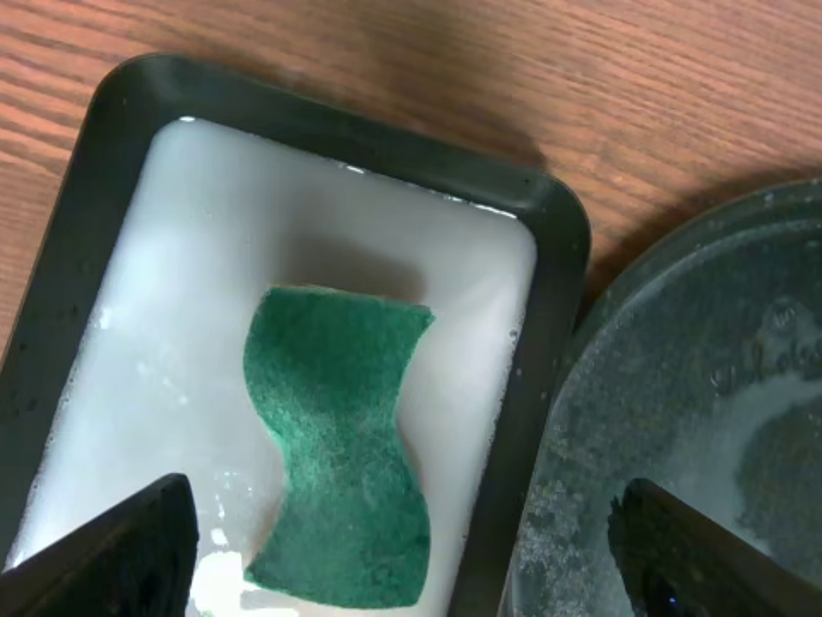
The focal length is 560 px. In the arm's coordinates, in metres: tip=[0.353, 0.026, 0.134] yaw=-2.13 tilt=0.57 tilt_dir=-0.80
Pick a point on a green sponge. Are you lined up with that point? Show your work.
Green sponge: pixel (343, 557)
Where the gripper would land: (357, 429)
Offset right in the picture ≈ -0.005 m
Offset up in the picture ≈ -0.045 m
Picture right, in the arm's axes = (cos(yaw), sin(yaw)) = (cos(-2.13), sin(-2.13)) = (-0.531, -0.848)
Picture up, in the arm's axes = (-sin(yaw), cos(yaw)) = (0.848, -0.531)
Move = offset right × picture right + offset up × picture up = -0.005 × (-0.531, -0.848) + (-0.045) × (0.848, -0.531) = (-0.036, 0.028) m
New position = tip + move = (0.353, 0.026) + (-0.036, 0.028) = (0.317, 0.054) m
Distance to move = √((-0.036)² + 0.028²) = 0.046 m
Lined up (within 0.02 m)? 0.046 ≥ 0.02, so no
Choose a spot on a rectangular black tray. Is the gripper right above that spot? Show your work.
Rectangular black tray: pixel (160, 88)
Where the gripper would land: (357, 429)
Offset right in the picture ≈ -0.077 m
Offset up in the picture ≈ 0.127 m
Picture right, in the arm's axes = (cos(yaw), sin(yaw)) = (cos(-2.13), sin(-2.13)) = (-0.531, -0.848)
Picture up, in the arm's axes = (-sin(yaw), cos(yaw)) = (0.848, -0.531)
Move = offset right × picture right + offset up × picture up = -0.077 × (-0.531, -0.848) + 0.127 × (0.848, -0.531) = (0.149, -0.002) m
New position = tip + move = (0.353, 0.026) + (0.149, -0.002) = (0.502, 0.024) m
Distance to move = √(0.149² + (-0.002)²) = 0.149 m
Lined up (within 0.02 m)? 0.149 ≥ 0.02, so no
